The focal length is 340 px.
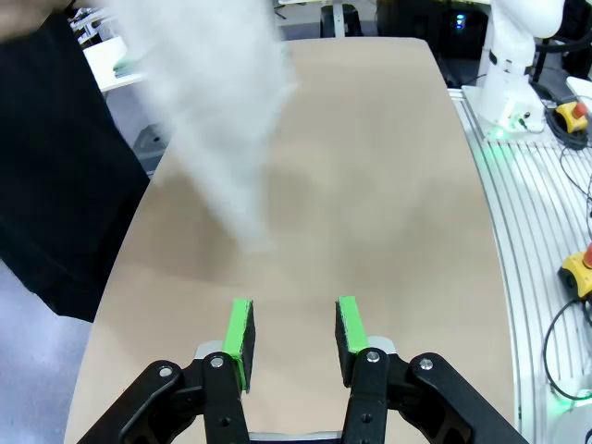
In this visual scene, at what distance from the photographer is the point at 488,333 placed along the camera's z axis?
1.182 ft

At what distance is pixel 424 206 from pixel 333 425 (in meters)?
0.334

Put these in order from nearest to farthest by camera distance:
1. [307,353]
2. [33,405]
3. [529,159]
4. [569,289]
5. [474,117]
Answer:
[307,353] < [569,289] < [529,159] < [474,117] < [33,405]

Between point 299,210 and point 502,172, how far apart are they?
51.2 centimetres

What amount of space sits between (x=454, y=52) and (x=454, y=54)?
0.061 feet

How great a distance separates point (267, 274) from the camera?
1.502ft

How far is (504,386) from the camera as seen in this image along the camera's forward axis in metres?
0.318

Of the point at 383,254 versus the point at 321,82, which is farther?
the point at 321,82

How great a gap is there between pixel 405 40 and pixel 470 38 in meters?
1.897

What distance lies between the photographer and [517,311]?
1.629 ft

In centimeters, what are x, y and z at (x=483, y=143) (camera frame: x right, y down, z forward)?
(46.8, -21.0, 72.7)

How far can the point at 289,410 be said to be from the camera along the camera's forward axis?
1.148 ft

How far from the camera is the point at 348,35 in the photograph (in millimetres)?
2122

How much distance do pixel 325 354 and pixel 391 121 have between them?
0.446 m

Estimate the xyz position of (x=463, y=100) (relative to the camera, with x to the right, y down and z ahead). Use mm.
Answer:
(484, -367, 832)

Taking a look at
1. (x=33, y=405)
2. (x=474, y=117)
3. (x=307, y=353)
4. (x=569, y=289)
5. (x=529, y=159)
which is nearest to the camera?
(x=307, y=353)

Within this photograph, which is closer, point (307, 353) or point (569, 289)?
point (307, 353)

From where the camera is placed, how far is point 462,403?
7.8 centimetres

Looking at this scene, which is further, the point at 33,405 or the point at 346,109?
the point at 33,405

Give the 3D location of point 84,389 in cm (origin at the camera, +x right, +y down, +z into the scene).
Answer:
(-30.9, 23.8, 38.4)

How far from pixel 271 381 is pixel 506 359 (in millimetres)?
293

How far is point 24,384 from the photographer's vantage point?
1267 mm

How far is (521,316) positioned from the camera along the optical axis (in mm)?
490
